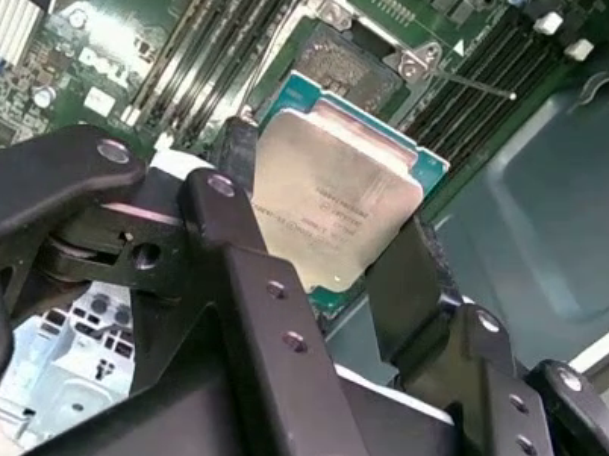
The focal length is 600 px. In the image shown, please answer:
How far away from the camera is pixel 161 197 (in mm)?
107

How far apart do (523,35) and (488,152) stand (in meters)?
0.061

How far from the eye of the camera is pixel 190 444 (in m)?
0.065

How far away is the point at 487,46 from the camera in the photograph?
0.955ft

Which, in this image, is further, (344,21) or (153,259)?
(344,21)

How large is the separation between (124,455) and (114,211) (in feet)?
0.153

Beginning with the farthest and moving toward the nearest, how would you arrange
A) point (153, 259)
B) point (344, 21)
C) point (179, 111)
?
point (179, 111), point (344, 21), point (153, 259)

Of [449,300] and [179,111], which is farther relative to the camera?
[179,111]

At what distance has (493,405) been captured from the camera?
0.090m

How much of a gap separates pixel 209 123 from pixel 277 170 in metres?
0.178

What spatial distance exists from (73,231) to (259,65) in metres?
0.215

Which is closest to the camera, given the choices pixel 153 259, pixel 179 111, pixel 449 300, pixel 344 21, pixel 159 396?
pixel 159 396

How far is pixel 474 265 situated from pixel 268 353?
9.24 inches

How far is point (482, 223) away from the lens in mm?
303

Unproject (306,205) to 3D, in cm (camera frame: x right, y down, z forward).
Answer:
(0.0, -0.5, 14.7)

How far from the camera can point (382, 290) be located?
15.1cm

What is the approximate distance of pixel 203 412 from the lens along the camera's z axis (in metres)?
0.069

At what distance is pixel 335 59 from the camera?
29.3 centimetres

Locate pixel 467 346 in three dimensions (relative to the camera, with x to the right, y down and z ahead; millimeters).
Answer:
(29, 21, 110)

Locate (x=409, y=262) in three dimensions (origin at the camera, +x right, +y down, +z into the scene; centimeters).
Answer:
(2.5, 0.8, 14.5)

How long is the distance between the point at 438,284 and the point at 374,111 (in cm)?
18.9

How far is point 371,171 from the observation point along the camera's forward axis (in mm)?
143

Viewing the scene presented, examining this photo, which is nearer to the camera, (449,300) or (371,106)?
(449,300)
